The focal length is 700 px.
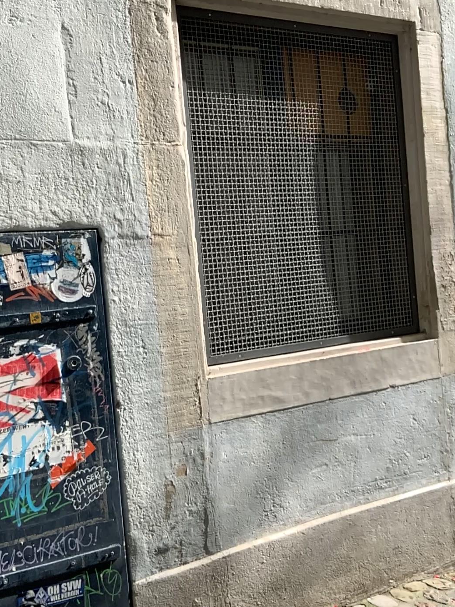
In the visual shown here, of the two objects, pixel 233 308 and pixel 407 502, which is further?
pixel 407 502

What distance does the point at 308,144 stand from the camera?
2.79 m

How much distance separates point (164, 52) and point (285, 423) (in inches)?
52.9

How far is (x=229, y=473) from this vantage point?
7.88ft

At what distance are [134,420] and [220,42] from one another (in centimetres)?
137

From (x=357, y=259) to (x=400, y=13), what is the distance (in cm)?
100

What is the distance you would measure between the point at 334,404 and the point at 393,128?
1.21 metres

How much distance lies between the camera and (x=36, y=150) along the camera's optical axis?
82.0 inches

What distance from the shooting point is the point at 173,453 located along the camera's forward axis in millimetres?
2297

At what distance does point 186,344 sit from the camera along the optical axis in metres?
2.33

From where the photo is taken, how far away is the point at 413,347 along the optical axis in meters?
2.86

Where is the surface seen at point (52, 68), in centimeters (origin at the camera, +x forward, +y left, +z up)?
(211, 53, 70)

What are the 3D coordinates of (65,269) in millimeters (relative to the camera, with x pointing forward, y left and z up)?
(2119, 491, 103)

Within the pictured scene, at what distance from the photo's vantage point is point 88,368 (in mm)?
2153

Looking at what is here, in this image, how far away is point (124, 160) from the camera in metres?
2.23

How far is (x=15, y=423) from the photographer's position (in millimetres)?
2034

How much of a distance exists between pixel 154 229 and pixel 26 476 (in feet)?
2.80

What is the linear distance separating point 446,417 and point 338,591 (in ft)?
2.80

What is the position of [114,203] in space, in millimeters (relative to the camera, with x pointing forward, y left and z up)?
(2207, 355, 314)

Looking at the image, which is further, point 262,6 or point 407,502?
point 407,502
